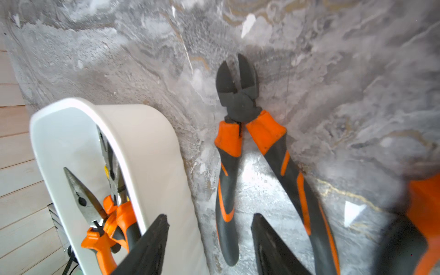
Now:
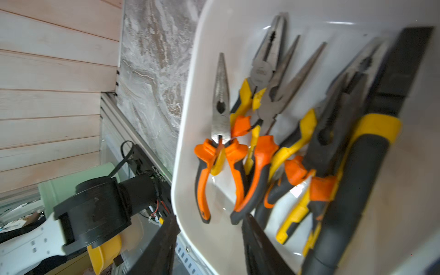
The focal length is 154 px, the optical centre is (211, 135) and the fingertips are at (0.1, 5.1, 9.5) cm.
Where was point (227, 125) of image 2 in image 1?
[94, 211]
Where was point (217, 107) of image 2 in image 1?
[80, 203]
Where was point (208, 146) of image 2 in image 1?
[91, 234]
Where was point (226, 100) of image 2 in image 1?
[84, 194]
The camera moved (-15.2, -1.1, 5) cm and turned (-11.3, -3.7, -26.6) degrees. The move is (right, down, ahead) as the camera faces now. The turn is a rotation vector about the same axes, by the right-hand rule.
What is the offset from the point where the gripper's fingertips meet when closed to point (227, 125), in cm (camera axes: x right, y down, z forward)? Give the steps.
In image 1: (94, 211)
Lens distortion: small
With the camera's turn undone = (94, 211) rotated by (11.3, 3.7, 26.6) degrees = (100, 123)
Parallax in x = 100 - 227 = -127 px
Pixels from centre = 100 - 211 = -111 px
Depth = (focal length · move right - pixels from centre · move ahead) / parallax = (154 · (-15.2) - (-111) · 5) / (-127) = (-2340.8 - (-555)) / (-127) = -1785.8 / (-127) = 14.1 cm
Right of the camera = (x - centre x) · depth / focal length = (227 - 211) · 14.1 / 154 = 1.5 cm
Down from the camera = (y - centre y) · depth / focal length = (125 - 135) · 14.1 / 154 = -0.9 cm
Offset = (right, down, depth) - fingertips = (1.5, -0.9, 14.1) - (0.1, 5.1, 9.5) = (1.4, -6.0, 4.6) cm
Between the fingers? no
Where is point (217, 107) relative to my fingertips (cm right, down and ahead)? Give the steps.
In image 1: (80, 203)
Lens distortion: small
With the camera's turn undone = (80, 203) rotated by (11.3, 3.7, 26.6) degrees = (91, 111)
Parallax in x = 91 - 217 = -126 px
Pixels from centre = 91 - 211 = -120 px
Depth = (focal length · move right - pixels from centre · move ahead) / parallax = (154 · (-15.2) - (-120) · 5) / (-126) = (-2340.8 - (-600)) / (-126) = -1740.8 / (-126) = 13.8 cm
Right of the camera ≈ 0.5 cm
Down from the camera ≈ -2.3 cm
Offset = (right, down, depth) - fingertips = (0.5, -2.3, 13.8) - (0.1, 5.1, 9.5) = (0.4, -7.4, 4.3) cm
Between the fingers? no
